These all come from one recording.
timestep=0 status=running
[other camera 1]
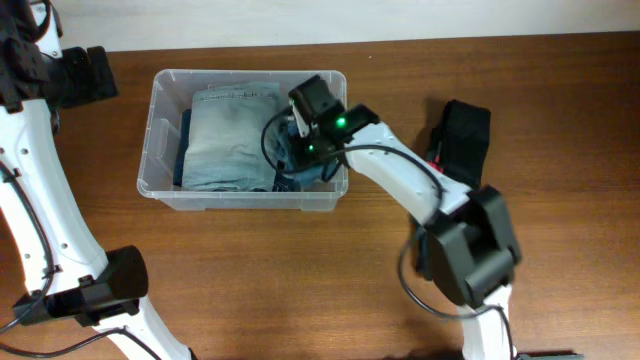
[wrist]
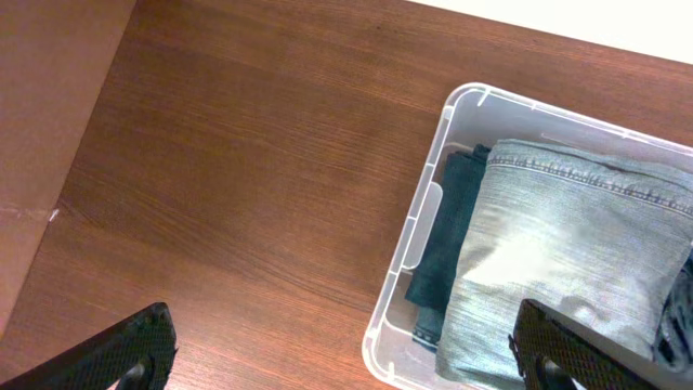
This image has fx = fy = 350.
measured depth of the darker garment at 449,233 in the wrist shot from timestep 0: 37.8 cm
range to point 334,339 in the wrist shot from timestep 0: 43.5 cm
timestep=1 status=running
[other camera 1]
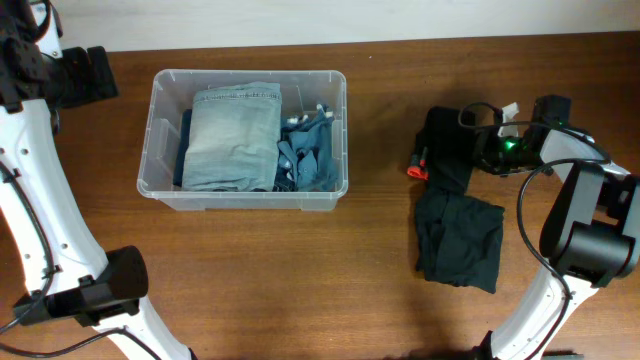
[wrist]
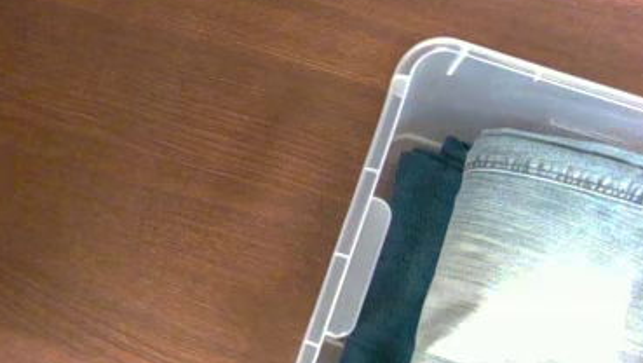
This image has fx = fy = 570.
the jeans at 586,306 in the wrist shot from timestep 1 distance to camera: 34.9 cm
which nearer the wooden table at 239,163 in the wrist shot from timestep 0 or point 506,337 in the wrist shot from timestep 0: point 506,337 in the wrist shot from timestep 0
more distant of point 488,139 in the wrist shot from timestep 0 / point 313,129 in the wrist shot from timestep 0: point 313,129 in the wrist shot from timestep 0
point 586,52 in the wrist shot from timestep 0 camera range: 45.7 cm
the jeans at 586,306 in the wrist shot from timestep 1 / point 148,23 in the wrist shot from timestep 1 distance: 39.0 cm
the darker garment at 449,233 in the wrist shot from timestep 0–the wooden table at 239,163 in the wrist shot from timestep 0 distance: 28.7 cm
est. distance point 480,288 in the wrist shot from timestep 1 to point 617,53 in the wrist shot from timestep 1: 26.5 cm
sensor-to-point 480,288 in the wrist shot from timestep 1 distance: 34.8 cm
